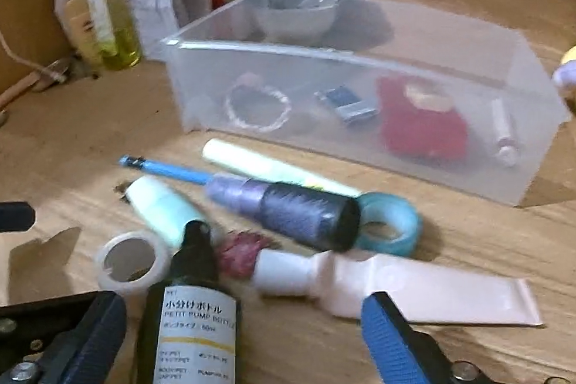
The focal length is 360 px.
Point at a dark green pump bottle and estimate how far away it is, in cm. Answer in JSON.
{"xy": [184, 372], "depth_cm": 10.6}
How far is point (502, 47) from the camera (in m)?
0.24
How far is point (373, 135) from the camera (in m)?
0.21
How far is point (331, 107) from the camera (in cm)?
20.9
